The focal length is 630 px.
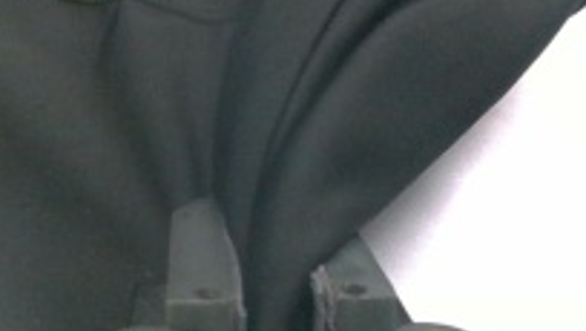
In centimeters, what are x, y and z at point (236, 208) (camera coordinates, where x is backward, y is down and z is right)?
(-9.8, 0.7, -0.9)

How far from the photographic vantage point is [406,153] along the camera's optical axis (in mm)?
105

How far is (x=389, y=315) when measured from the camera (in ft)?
0.258

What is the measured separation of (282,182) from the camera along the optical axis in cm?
9.6

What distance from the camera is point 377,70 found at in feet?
0.340

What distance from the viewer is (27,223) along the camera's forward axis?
6.04 inches

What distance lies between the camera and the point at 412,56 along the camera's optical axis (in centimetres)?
10.6

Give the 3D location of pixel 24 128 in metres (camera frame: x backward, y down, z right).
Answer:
(-0.162, -0.010, -0.073)

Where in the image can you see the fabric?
(21, 128)

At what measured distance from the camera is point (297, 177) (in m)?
0.096

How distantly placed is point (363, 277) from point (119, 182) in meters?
0.092

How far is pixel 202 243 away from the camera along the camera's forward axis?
0.091 meters
